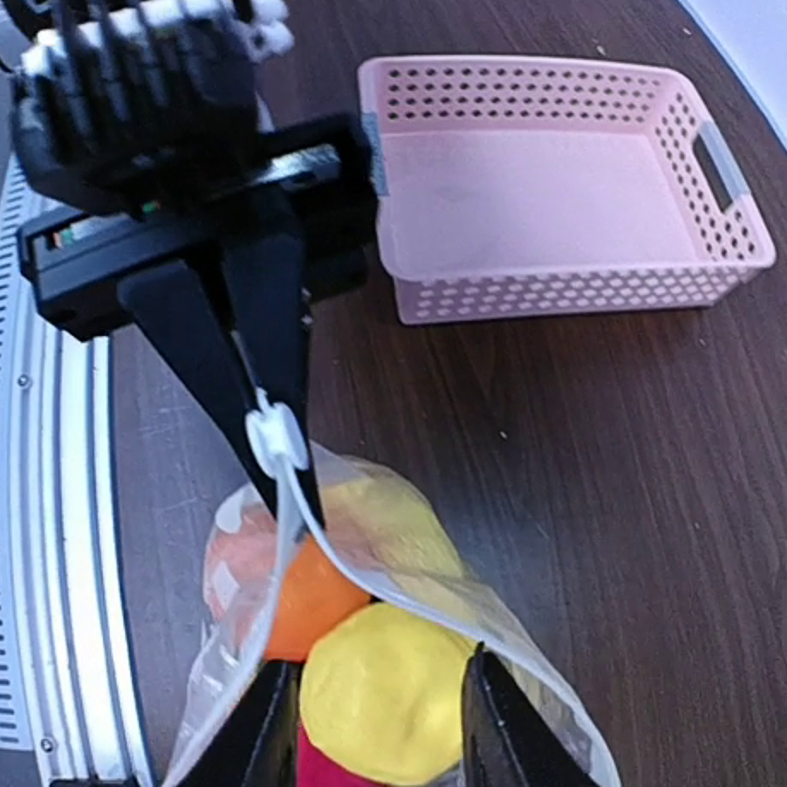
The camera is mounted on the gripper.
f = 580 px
finger alignment to the yellow ball near [381, 700] (m) = 0.00 right, 0.08 down
